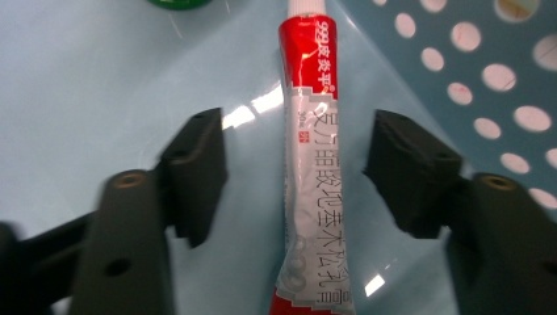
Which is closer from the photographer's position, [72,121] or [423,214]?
[423,214]

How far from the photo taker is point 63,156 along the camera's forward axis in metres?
0.112

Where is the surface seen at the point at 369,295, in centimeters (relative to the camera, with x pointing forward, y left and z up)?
(11.2, -3.6, -5.5)

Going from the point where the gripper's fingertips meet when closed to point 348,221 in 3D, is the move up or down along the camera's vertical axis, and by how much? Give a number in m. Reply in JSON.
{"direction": "down", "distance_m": 0.030}

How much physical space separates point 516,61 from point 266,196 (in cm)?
8.8

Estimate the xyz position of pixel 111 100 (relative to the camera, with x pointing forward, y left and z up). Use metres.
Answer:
(0.113, 0.067, 0.023)

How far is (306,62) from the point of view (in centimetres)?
9.6

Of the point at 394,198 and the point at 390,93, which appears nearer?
the point at 394,198

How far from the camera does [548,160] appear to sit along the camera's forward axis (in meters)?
0.084

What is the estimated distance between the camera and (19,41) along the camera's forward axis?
114 millimetres

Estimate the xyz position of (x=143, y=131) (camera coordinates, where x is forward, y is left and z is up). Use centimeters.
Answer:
(11.3, 5.4, 1.0)

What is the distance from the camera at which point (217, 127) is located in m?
0.093

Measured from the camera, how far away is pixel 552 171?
0.085 m

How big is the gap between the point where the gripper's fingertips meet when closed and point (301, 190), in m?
0.021

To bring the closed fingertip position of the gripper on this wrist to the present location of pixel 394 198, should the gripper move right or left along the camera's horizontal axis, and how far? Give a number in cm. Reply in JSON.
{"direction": "right", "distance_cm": 3.2}

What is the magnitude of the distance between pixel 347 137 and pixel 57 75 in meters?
0.119

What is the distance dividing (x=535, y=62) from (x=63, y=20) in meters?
0.160

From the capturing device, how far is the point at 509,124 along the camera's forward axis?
8.7 centimetres

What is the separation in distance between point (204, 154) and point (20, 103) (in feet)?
0.300

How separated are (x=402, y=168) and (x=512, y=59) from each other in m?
0.039

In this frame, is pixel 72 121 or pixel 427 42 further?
pixel 72 121

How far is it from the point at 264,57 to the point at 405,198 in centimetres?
7.6

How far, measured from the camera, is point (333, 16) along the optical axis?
118 millimetres

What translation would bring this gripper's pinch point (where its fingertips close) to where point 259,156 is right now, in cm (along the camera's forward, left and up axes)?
(0.7, 1.2, -0.4)

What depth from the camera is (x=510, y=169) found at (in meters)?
0.098
